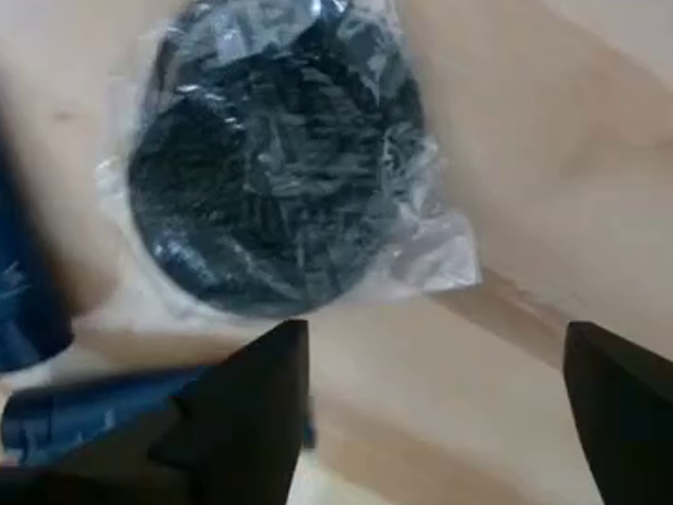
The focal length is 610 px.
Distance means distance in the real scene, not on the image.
The estimated distance from the point at (140, 357) to the point at (202, 183) is 8 cm.
The depth of the point at (526, 387) is 19 cm.
Weighing the point at (634, 500) against the point at (140, 357) for camera distance, the nearer is the point at (634, 500).
The z-distance from the camera to the point at (202, 183) is 17 cm.
The distance of the point at (634, 500) from the point at (327, 23) is about 12 cm.
The distance from the camera to the point at (327, 23) is 15 cm.
